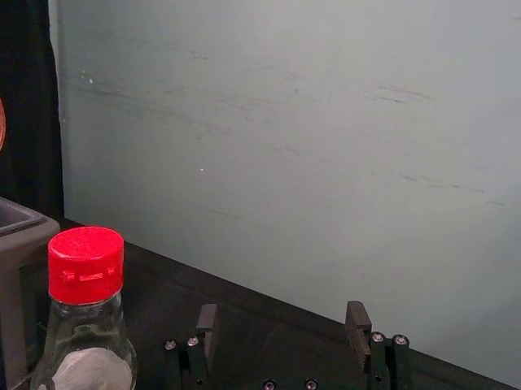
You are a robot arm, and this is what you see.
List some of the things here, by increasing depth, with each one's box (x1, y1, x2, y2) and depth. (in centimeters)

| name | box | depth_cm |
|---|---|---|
| glass shaker with red lid | [30, 227, 137, 390] | 14.0 |
| gray plastic bin | [0, 197, 59, 389] | 15.0 |
| black curtain | [0, 0, 63, 216] | 79.8 |

